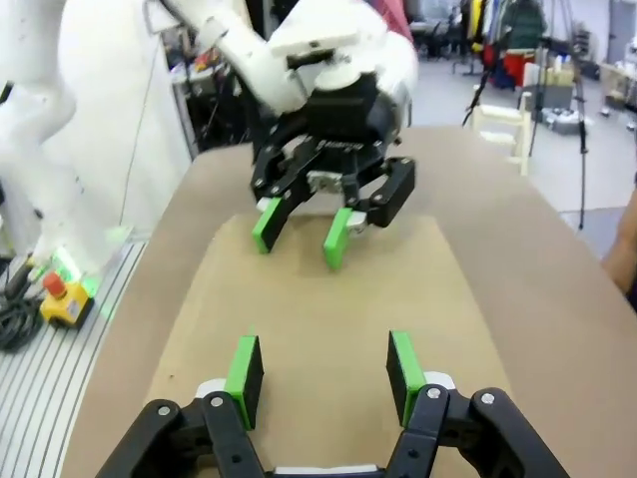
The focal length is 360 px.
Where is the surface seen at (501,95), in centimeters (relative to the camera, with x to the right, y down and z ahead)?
(217.1, -172.1, 368.1)

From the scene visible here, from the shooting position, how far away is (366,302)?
0.231 meters

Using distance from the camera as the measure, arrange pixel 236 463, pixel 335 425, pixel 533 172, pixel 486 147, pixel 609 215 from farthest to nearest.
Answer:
pixel 533 172, pixel 609 215, pixel 486 147, pixel 335 425, pixel 236 463

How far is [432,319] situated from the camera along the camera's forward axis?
8.51 inches

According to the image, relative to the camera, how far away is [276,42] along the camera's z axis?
26.6cm

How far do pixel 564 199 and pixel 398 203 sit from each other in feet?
7.984

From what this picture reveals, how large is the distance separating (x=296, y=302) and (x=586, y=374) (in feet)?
0.885

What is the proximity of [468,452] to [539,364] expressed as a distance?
23.5cm

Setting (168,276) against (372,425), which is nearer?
(372,425)

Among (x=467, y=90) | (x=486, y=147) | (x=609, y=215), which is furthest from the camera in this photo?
(x=467, y=90)

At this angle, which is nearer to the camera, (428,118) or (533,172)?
(533,172)

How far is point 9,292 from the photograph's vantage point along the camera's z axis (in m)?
0.560

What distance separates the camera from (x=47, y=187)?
519 mm

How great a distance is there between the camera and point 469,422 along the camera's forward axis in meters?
0.090

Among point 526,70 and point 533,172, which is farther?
point 526,70

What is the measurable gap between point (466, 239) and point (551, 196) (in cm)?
218.5

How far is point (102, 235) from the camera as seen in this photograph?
66.1 centimetres

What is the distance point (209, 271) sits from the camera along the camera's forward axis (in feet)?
0.865

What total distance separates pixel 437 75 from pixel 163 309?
5.497m

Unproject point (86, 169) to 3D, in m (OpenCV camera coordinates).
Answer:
(-0.975, -0.300, 1.284)

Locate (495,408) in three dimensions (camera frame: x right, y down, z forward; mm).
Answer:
(52, 49, 88)

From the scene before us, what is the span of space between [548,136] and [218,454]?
372.2cm

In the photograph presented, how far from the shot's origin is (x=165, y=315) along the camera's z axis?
37.0 cm
